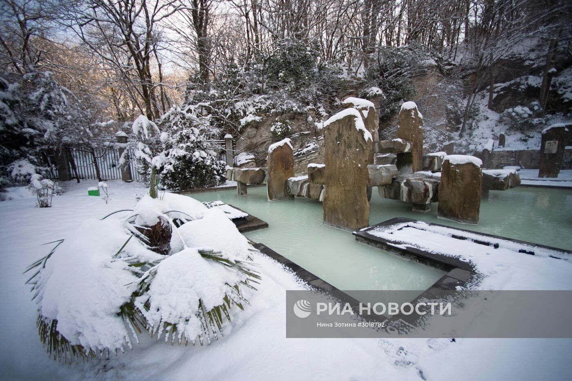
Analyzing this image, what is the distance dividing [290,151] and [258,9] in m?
10.9

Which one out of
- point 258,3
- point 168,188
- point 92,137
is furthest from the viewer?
point 258,3

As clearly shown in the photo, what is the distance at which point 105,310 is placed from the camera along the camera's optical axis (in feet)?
3.13

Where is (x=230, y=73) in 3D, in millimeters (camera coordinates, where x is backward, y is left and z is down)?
(-11414, 2808, -5917)

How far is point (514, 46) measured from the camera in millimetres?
12328

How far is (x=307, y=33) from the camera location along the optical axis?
1176 cm

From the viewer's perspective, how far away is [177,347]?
3.72ft

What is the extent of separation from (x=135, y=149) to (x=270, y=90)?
6922 millimetres

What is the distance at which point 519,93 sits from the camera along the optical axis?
13.4 m

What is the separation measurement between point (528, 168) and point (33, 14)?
19309mm

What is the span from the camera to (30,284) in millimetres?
1580

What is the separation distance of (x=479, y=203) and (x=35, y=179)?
897cm

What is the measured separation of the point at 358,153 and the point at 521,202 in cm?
437

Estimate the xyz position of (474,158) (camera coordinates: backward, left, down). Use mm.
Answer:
(-3229, -2700, -454)

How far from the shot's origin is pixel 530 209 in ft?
13.9

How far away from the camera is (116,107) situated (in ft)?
40.7

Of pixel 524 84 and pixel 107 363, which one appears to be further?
pixel 524 84

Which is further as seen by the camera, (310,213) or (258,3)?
(258,3)

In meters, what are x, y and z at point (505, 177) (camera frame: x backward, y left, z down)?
(-4.15, -4.04, -0.24)

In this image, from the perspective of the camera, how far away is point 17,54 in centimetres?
782

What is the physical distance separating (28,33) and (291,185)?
1029 cm

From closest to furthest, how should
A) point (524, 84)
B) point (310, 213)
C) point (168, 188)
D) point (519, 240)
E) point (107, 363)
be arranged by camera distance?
point (107, 363) → point (519, 240) → point (310, 213) → point (168, 188) → point (524, 84)

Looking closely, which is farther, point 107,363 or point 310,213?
point 310,213
